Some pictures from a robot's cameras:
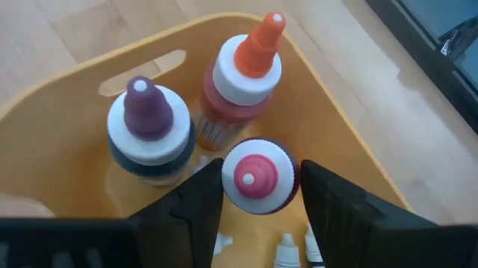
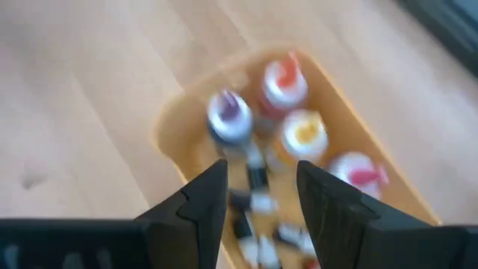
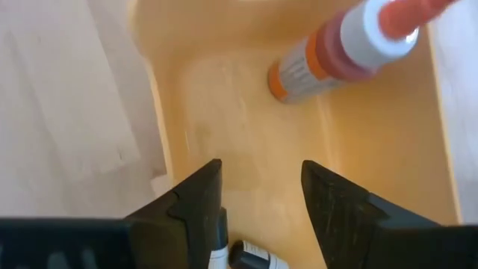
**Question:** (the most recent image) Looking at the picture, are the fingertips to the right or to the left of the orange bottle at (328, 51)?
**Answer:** left

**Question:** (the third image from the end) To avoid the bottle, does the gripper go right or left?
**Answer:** right

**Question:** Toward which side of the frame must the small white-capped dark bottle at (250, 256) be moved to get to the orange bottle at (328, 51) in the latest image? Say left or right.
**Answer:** right

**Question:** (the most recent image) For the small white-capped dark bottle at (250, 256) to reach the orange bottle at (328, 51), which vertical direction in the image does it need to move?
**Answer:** up

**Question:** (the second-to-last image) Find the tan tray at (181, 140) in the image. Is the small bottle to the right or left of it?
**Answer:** right

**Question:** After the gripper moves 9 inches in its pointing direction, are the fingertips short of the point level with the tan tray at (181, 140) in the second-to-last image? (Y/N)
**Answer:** N

